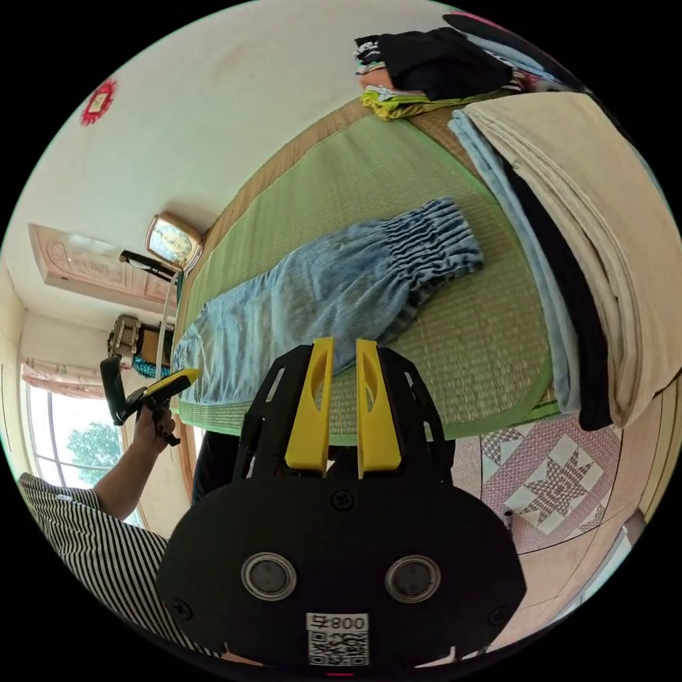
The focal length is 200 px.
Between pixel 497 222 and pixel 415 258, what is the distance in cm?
13.5

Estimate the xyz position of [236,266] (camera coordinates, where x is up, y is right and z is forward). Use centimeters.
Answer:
(28.3, -37.8, 60.8)

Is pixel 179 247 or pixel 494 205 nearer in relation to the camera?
pixel 494 205

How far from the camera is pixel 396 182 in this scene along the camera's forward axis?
28.2 centimetres

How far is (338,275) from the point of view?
0.31 metres

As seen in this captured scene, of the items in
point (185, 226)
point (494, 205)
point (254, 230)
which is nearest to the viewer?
point (494, 205)

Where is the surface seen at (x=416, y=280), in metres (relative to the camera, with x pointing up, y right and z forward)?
(0.083, 0.091, 0.229)

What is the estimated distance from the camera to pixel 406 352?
0.24 m

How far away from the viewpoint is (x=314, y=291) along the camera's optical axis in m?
0.34

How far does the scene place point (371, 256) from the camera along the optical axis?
27.3cm

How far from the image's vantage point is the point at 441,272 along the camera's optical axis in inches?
8.31

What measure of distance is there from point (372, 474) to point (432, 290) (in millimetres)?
228

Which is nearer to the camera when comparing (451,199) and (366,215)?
(451,199)

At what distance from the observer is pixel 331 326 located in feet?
0.96

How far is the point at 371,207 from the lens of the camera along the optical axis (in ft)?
1.01

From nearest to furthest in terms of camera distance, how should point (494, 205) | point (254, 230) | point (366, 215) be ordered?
point (494, 205)
point (366, 215)
point (254, 230)

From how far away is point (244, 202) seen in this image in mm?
711

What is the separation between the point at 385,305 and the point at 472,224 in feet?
0.56

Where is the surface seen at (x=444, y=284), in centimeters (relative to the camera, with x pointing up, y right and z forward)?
(7.8, 12.6, 22.3)

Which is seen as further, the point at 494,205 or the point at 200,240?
the point at 200,240

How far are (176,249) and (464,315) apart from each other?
5.427 feet

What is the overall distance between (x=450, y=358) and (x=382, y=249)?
0.17 metres

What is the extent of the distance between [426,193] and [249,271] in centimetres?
50.8
